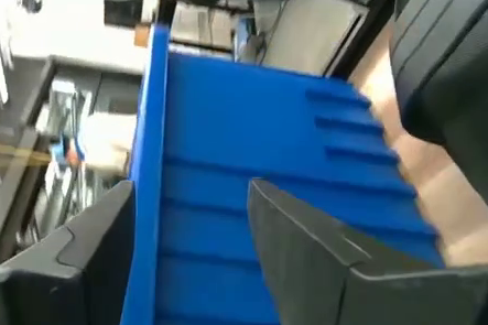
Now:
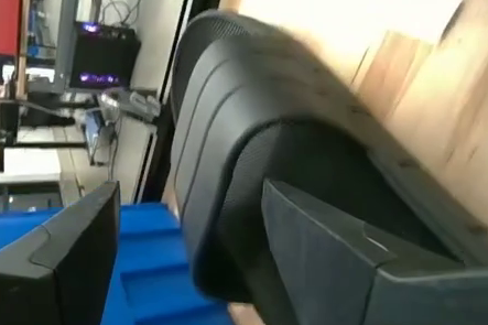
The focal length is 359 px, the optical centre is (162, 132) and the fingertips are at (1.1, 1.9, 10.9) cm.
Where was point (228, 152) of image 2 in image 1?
[478, 6]
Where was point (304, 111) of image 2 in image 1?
out of view
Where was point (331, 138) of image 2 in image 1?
out of view
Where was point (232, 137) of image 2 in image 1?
out of view
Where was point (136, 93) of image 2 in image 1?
out of view
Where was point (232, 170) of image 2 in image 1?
[477, 21]
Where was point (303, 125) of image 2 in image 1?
out of view
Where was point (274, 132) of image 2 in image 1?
out of view
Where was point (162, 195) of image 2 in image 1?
[350, 75]
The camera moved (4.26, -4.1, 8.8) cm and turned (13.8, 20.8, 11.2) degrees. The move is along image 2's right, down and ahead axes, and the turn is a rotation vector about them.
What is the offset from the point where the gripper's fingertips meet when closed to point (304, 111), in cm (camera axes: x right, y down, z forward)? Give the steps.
Same point in image 1: out of view, so can't triangulate
Depth by eye ≈ 10.7 cm
Right of the camera = (x - centre x) · depth / focal length = (304 - 162) · 10.7 / 359 = 4.2 cm
Down from the camera = (y - centre y) · depth / focal length = (111 - 132) · 10.7 / 359 = -0.6 cm
Offset = (right, down, depth) - fingertips = (4.2, -0.6, 10.7) - (1.1, 1.9, 10.9) = (3.1, -2.5, -0.2) cm
Would the fingertips close on that exact spot? no
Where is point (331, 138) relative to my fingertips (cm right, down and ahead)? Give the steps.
Same point in image 1: out of view, so can't triangulate
Depth by eye ≈ 10.6 cm
Right of the camera = (x - centre x) · depth / focal length = (331 - 162) · 10.6 / 359 = 5.0 cm
Down from the camera = (y - centre y) · depth / focal length = (138 - 132) · 10.6 / 359 = 0.2 cm
Offset = (right, down, depth) - fingertips = (5.0, 0.2, 10.6) - (1.1, 1.9, 10.9) = (3.9, -1.7, -0.3) cm
Would the fingertips close on that exact spot? maybe
